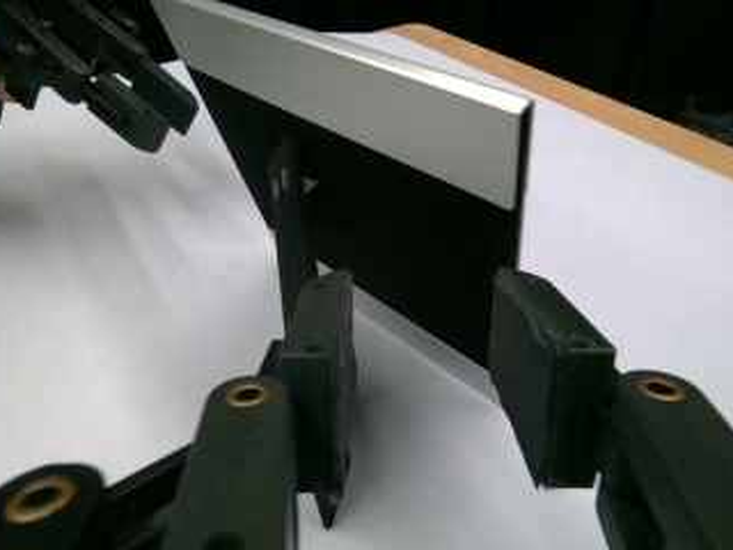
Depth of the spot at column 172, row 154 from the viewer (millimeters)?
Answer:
395 mm
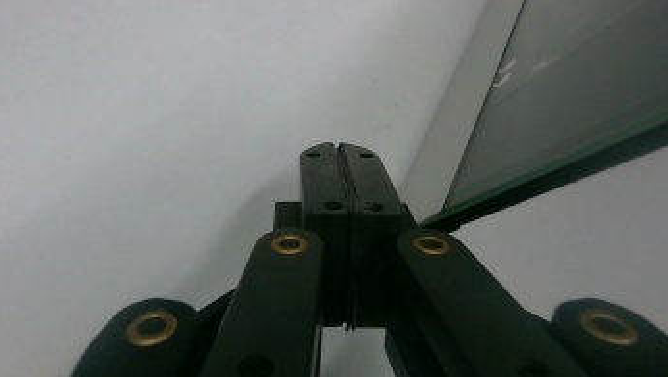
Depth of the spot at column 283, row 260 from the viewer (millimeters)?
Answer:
69 mm
